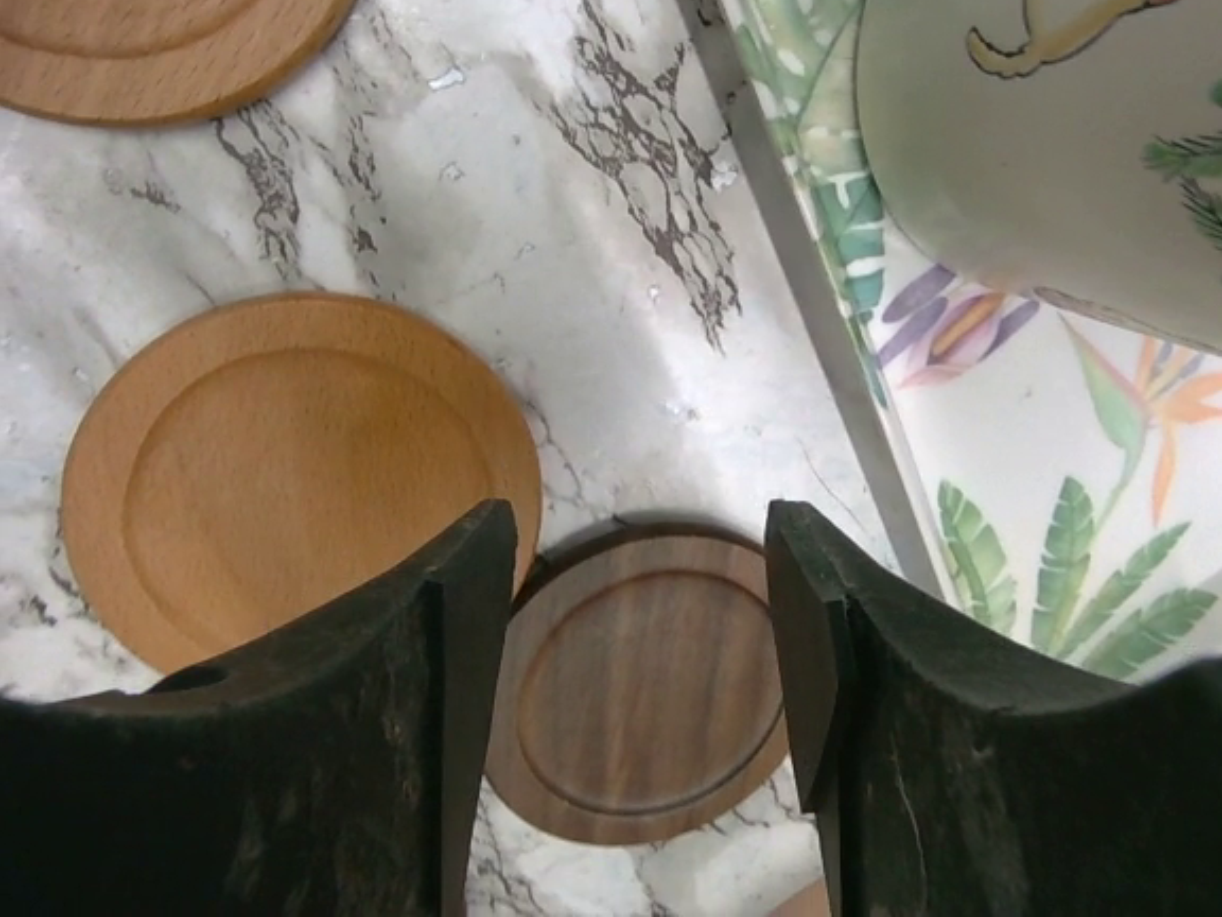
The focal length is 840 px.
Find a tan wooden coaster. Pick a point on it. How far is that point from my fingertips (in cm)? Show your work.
Where the fingertips would meet: pixel (640, 514), depth ≈ 14.9 cm
Tan wooden coaster: pixel (289, 440), depth ≈ 16.2 cm
Forward = object depth - fingertip depth = 16.2 - 14.9 = 1.3 cm
Right of the fingertips ≈ -6.9 cm
Down from the fingertips ≈ -1.3 cm
Total distance = √(forward² + right² + down²) = √(1.3² + (-6.9)² + (-1.3)²) = 7.1 cm
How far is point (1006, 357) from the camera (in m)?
0.210
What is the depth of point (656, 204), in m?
0.177
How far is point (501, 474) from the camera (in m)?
0.177
